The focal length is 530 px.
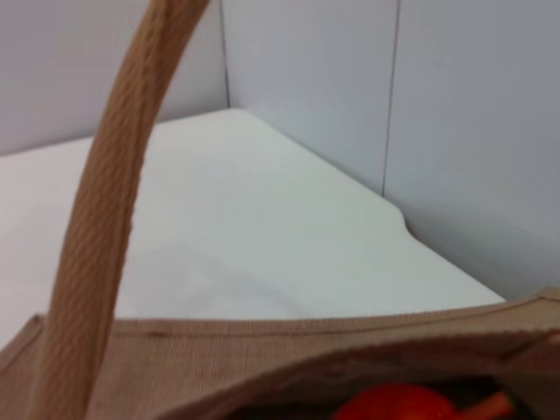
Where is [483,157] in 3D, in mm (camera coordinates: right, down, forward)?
(167, -46, 452)

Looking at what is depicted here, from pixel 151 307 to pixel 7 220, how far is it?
0.794ft

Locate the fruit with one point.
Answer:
(394, 402)

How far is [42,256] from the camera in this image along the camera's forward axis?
0.515 meters

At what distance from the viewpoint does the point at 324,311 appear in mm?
428

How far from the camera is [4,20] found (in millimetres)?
648

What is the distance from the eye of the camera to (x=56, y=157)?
0.711 metres

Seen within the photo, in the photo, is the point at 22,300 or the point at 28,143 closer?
the point at 22,300

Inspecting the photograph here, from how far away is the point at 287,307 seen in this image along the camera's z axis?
43.2cm

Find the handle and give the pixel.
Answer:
(106,211)

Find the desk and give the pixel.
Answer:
(263, 227)

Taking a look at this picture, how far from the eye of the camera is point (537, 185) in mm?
414

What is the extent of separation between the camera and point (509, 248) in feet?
1.506

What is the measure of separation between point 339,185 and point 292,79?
0.572 ft

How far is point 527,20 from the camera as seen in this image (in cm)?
37.7

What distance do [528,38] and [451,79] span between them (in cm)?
8.2

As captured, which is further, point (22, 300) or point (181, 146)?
point (181, 146)

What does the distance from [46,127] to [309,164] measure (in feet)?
1.206

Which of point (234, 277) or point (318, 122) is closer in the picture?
point (234, 277)

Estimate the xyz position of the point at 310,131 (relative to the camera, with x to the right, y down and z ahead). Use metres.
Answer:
(0.032, -0.104, 0.690)
